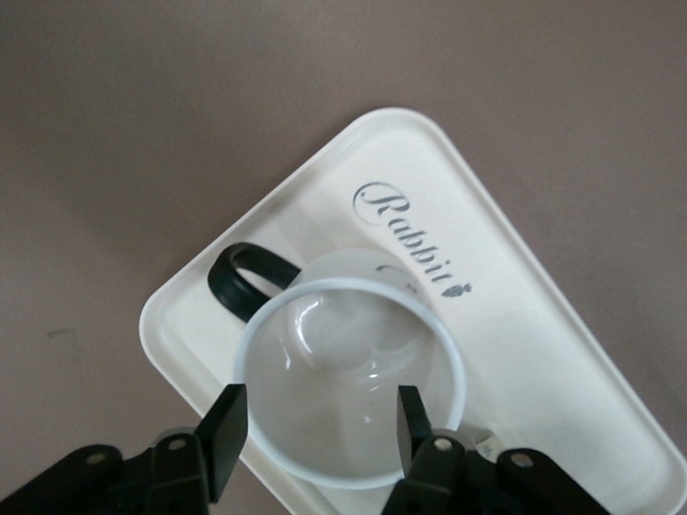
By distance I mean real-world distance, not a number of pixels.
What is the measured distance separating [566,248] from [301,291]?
0.16 meters

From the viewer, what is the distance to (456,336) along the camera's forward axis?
0.821 feet

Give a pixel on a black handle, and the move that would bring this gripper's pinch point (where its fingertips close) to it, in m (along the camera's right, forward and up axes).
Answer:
(242, 281), offset (-0.036, 0.018, 0.054)

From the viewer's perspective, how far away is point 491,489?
10.4cm

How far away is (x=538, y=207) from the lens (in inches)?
9.13

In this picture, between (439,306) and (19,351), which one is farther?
(19,351)

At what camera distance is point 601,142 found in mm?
222

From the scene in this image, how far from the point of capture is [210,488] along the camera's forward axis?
0.386 feet

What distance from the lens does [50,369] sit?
28.0 cm

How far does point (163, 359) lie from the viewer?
26.3 centimetres

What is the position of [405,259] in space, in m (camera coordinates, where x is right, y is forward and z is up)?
(0.034, 0.242, 0.002)

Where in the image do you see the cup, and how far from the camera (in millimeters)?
(349, 376), 256 millimeters

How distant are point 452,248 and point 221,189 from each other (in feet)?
0.46

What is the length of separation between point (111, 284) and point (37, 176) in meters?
0.08

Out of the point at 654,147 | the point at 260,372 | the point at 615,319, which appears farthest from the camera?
the point at 615,319

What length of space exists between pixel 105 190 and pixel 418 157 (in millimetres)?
187

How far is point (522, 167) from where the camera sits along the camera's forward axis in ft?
0.75

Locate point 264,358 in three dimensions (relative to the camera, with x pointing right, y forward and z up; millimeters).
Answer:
(-39, 198, -46)

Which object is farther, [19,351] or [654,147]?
[19,351]
